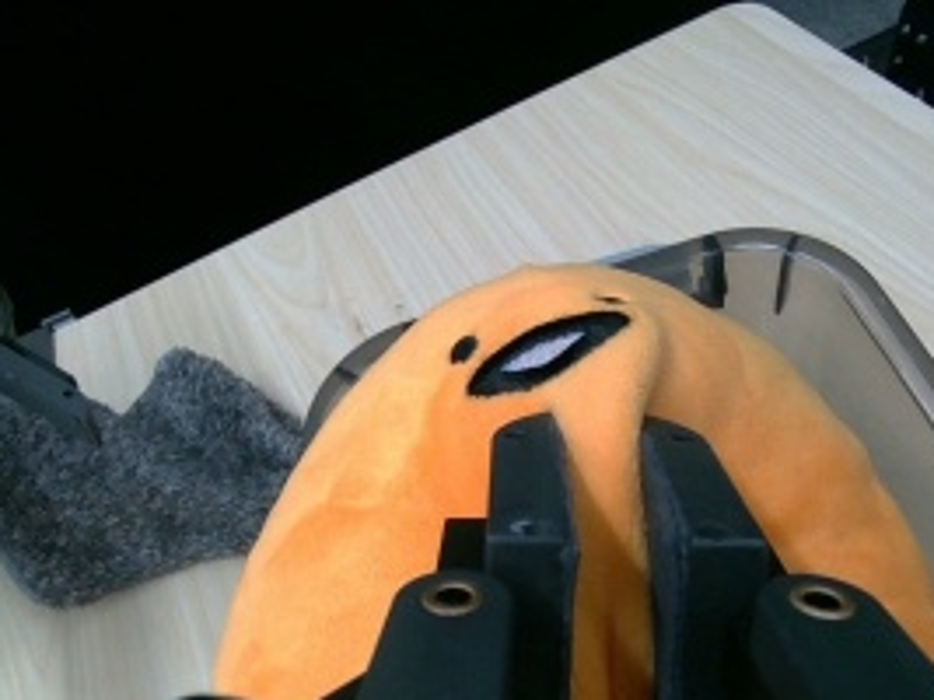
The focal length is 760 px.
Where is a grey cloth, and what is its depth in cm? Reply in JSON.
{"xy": [103, 516], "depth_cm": 32.5}
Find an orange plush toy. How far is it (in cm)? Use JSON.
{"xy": [344, 540], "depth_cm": 9.9}
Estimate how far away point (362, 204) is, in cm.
47.1
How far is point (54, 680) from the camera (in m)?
0.332
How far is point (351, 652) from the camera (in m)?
0.090
